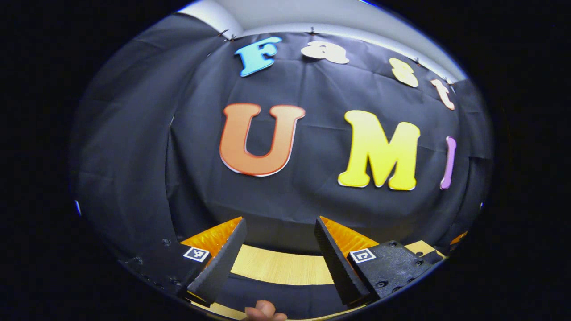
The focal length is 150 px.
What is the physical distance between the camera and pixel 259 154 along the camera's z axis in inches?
18.33

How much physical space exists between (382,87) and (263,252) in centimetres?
89.3

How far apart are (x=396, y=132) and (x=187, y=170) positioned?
2.706 ft

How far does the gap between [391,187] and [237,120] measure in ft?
2.048

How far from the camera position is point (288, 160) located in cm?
45.0

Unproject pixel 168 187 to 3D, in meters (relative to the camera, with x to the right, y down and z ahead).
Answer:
(-0.518, 0.124, 0.479)

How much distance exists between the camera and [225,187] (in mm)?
473

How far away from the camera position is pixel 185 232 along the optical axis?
0.515 meters

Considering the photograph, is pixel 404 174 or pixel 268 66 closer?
pixel 404 174

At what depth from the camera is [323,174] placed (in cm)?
43.1

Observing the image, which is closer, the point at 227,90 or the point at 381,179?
the point at 381,179

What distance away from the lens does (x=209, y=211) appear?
484 millimetres

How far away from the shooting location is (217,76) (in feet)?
1.618

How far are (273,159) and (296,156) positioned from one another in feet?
0.242

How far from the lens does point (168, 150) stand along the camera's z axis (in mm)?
469

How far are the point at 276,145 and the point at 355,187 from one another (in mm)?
302

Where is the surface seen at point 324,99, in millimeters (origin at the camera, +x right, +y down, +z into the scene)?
(145, -260, 450)

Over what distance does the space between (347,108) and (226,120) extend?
44.8 cm

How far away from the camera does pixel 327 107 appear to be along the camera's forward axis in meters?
0.446

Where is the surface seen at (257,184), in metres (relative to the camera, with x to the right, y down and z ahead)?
(-0.089, 0.081, 0.460)

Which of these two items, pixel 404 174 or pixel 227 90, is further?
pixel 227 90
